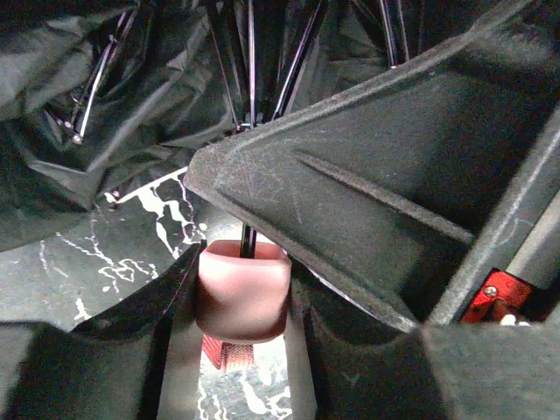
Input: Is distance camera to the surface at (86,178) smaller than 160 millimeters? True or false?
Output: false
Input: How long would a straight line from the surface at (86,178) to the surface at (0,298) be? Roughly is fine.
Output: 89 millimeters
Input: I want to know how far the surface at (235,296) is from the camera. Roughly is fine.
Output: 114 millimeters
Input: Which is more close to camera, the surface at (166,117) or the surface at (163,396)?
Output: the surface at (163,396)
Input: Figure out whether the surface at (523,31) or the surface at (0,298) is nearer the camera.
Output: the surface at (523,31)
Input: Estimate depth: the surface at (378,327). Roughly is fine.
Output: 78 millimeters
